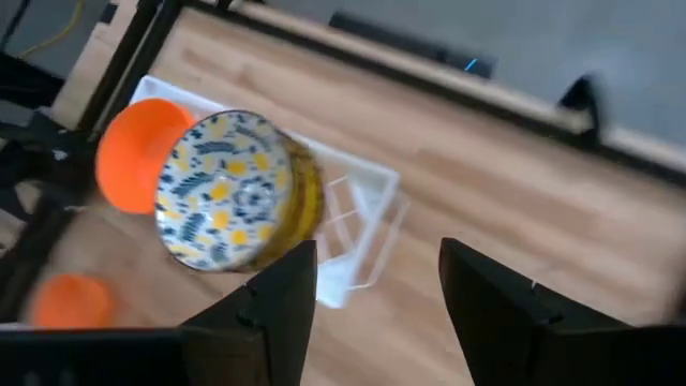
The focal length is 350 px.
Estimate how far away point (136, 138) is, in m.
0.38
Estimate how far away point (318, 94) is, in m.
0.54
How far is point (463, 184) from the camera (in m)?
0.45
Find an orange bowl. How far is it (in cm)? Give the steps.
Pixel: (135, 150)
Endpoints: (113, 205), (163, 98)
Apparent span = √((163 − 113)² + (205 − 98)²) = 118 px
Real span ≈ 12.0 cm
Distance = focal length × real span / apparent span = 350 × 12.0 / 118 = 35.6 cm
